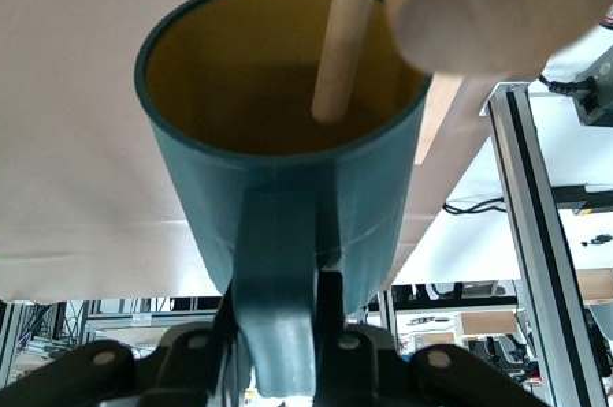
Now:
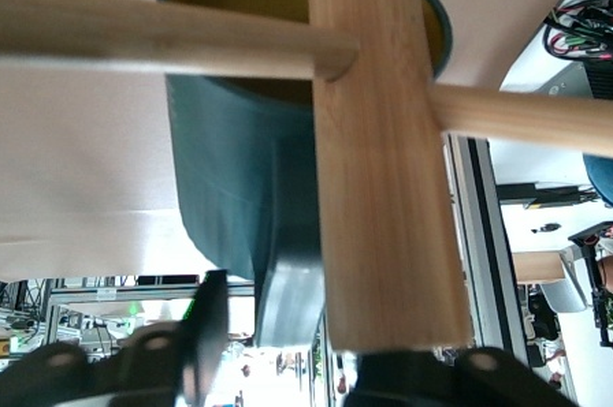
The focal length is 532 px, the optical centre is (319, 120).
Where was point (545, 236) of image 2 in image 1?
[596, 251]
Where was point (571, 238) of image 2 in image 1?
out of view
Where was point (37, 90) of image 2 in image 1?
[67, 79]
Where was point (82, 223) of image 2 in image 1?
[115, 235]
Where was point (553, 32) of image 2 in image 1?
out of view
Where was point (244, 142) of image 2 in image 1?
moved
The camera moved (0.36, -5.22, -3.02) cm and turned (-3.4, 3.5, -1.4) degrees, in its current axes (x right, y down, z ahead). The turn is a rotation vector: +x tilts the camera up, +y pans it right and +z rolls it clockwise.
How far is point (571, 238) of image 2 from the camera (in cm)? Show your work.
Match in image 1: out of view, so can't triangulate
Estimated depth ~ 155.5 cm
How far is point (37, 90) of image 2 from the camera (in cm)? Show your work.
Match in image 1: (67, 79)
Lens distortion: small
With the camera's turn undone = (67, 79) rotated by (3.4, -3.5, 1.4) degrees = (26, 38)
Disparity in y = 38 - 90 = -52 px
Pixels from centre = 38 - 120 = -82 px
Depth = (focal length * move down - pixels from centre * move ahead) / disparity = (532 * (-5.22) - (-82) * (-3.02)) / (-52) = (-2777.04 - 247.64) / (-52) = -3024.68 / (-52) = 58.2 cm
